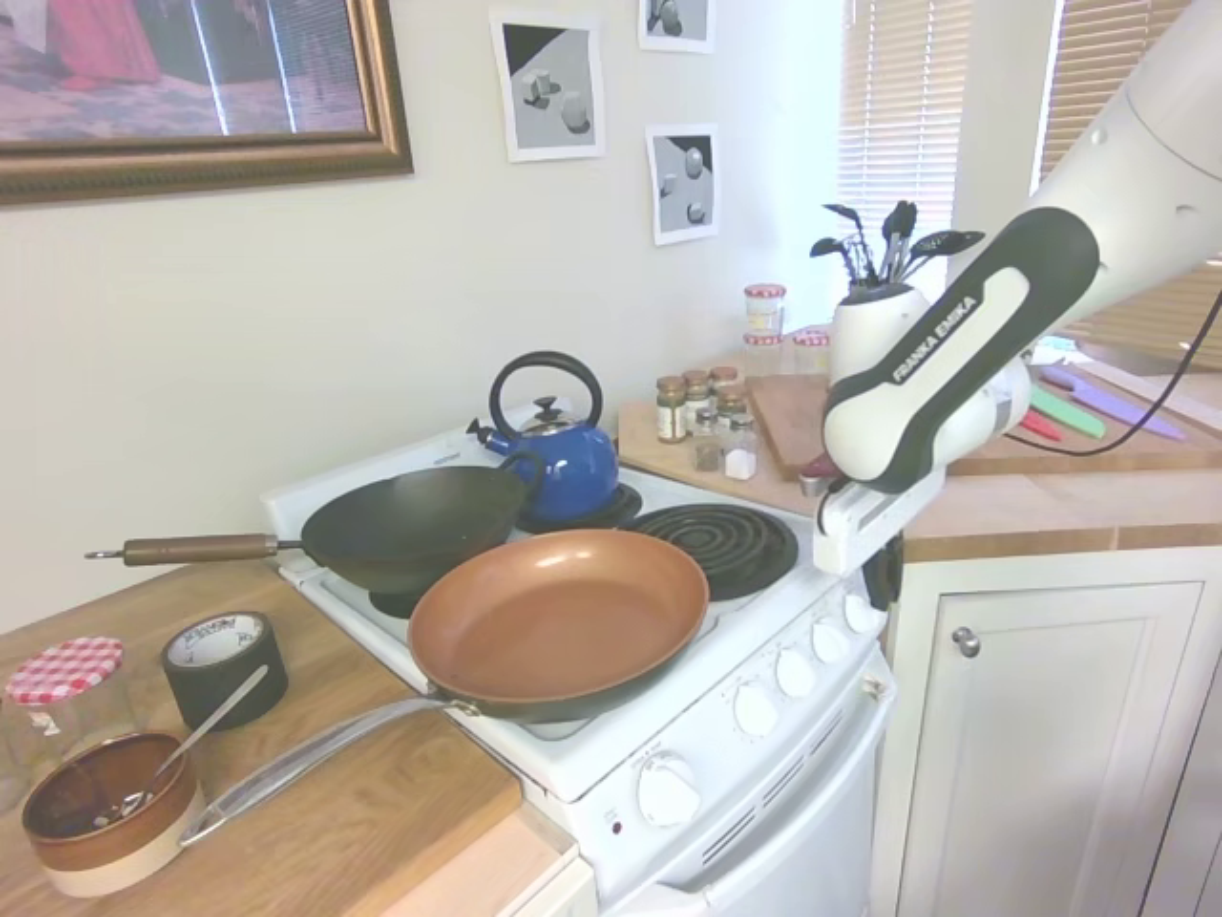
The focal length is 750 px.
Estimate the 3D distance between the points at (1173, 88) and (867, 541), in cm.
43.6
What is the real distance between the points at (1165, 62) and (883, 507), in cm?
43.0
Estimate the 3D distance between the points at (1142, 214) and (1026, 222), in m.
0.056
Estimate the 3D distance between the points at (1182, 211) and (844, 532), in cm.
36.3
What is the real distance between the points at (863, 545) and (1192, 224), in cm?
38.4
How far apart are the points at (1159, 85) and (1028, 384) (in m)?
0.253
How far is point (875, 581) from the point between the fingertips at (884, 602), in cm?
3.9
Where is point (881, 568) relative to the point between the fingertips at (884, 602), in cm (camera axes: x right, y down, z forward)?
-1.9, -4.3, -4.1
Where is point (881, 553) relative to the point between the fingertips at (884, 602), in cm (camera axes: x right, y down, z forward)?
-2.4, -6.1, -5.5
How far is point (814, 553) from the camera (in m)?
0.722
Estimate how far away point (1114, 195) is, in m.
0.416
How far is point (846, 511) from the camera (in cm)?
68.9
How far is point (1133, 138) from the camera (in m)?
0.406
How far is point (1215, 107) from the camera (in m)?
0.368
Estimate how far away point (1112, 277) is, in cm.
43.0
